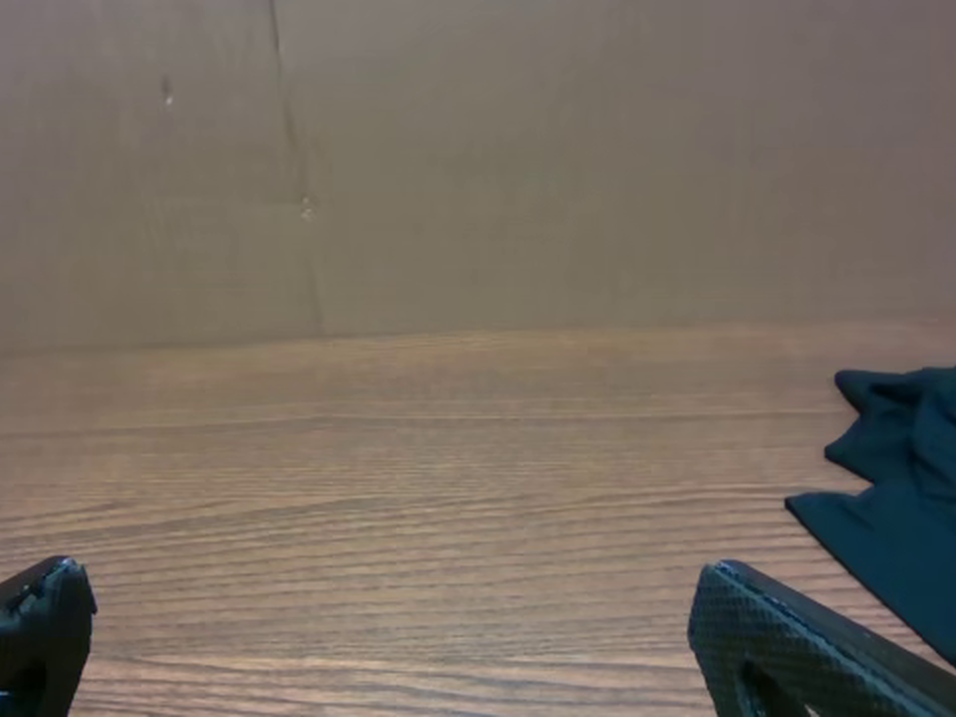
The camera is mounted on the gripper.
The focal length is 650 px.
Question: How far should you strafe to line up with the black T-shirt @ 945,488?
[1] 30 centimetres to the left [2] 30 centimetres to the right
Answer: [2]

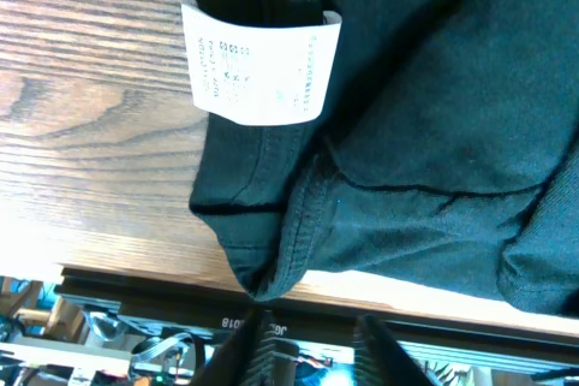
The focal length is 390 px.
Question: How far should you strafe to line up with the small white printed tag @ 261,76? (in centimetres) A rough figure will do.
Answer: 1 centimetre to the left.

